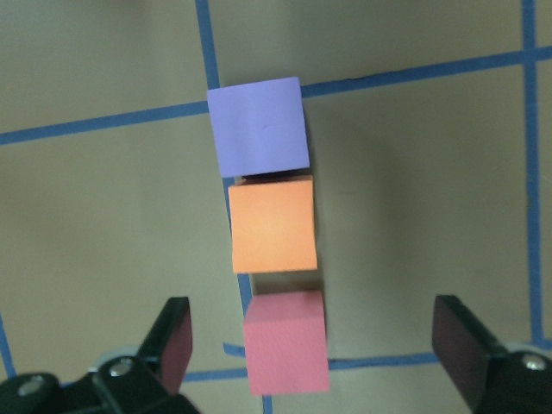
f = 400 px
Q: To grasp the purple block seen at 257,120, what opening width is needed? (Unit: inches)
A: Probably around 2.3 inches.
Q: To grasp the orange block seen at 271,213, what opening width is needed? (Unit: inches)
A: Probably around 2.2 inches.
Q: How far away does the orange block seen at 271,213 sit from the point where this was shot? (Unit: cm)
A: Around 27.6 centimetres.
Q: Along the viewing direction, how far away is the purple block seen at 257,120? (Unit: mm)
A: The purple block seen at 257,120 sits about 264 millimetres away.
